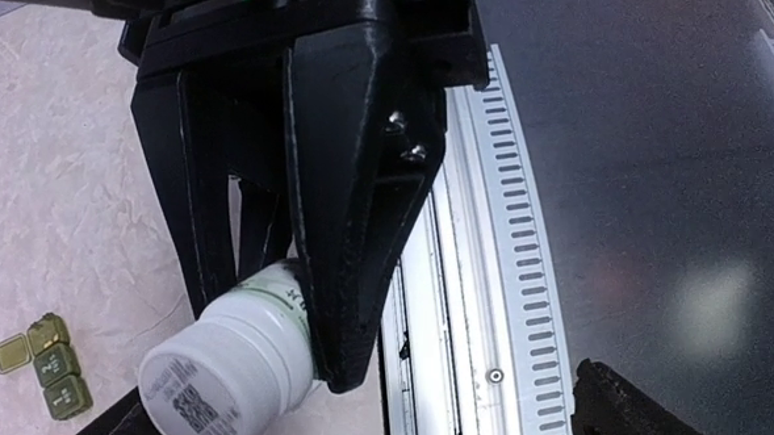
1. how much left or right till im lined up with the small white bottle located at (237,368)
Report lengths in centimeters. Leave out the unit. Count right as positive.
-2.4
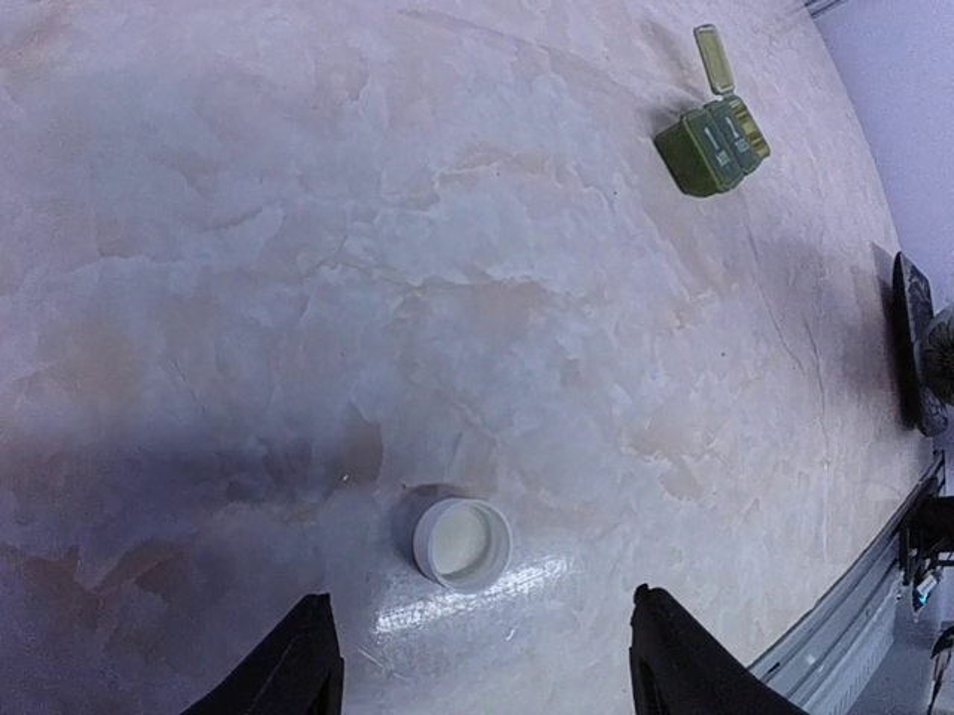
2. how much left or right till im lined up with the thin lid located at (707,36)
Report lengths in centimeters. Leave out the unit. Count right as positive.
12.6
